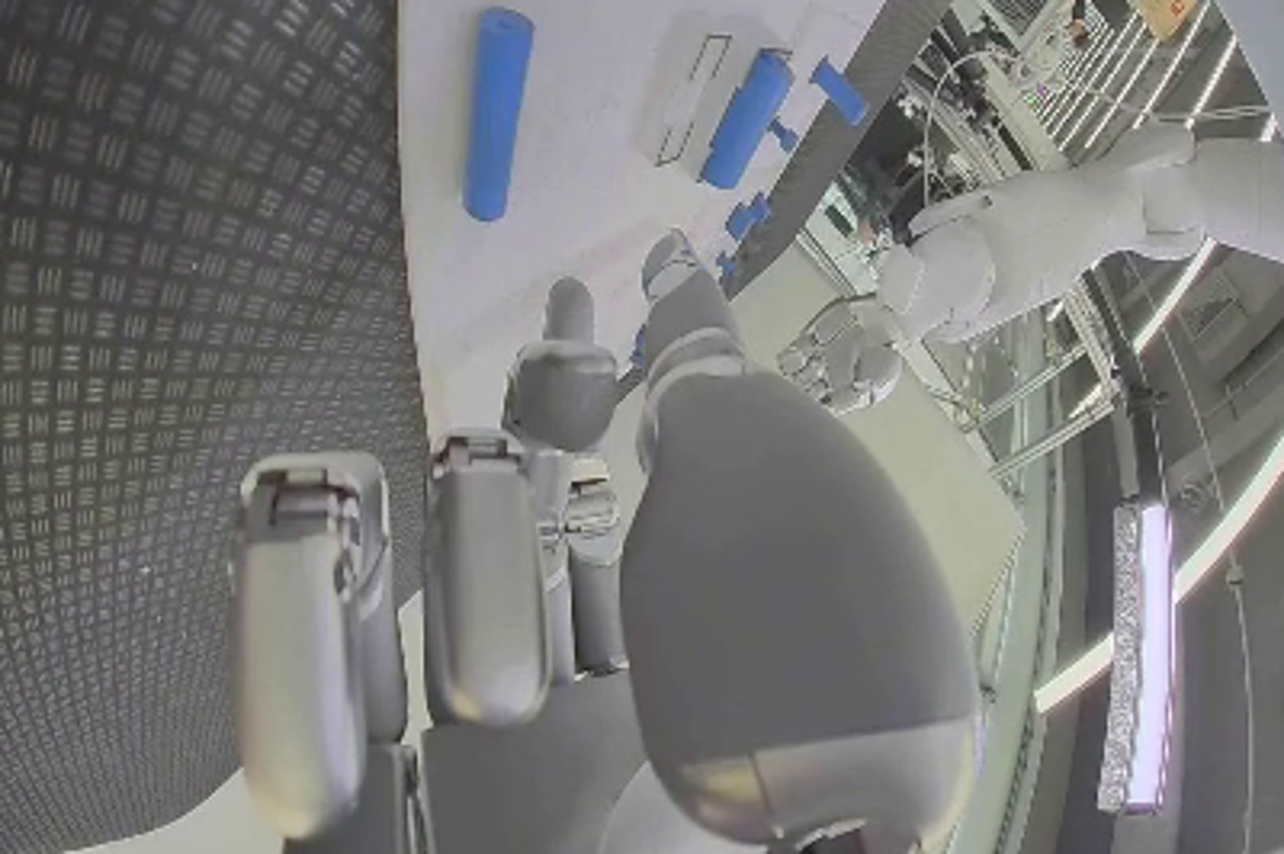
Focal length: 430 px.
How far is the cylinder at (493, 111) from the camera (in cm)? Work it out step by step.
Real size ~ 5.1 cm
Endpoints: (480, 220), (507, 9)
Size in the image = sqrt((507 - 480)**2 + (220 - 9)**2) = 213 px
Distance = focal length * real size / size in the image = 430 * 5.1 / 213 = 10.3 cm
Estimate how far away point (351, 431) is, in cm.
16.9
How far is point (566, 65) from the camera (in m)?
0.13
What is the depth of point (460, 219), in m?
0.14
